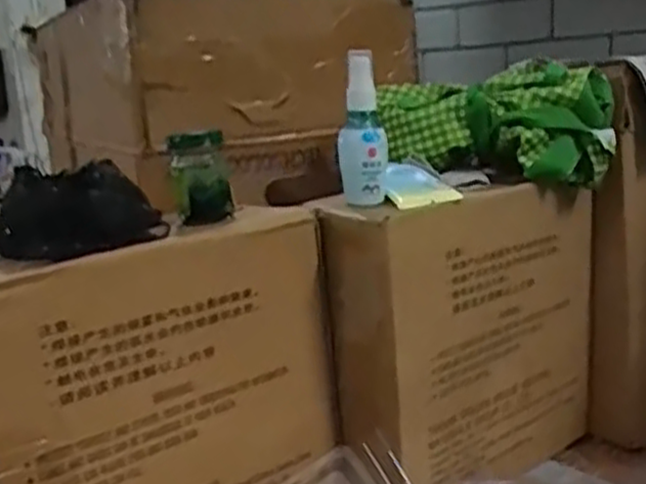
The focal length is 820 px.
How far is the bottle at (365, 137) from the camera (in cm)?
64.2
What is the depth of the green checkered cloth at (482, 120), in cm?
75.2
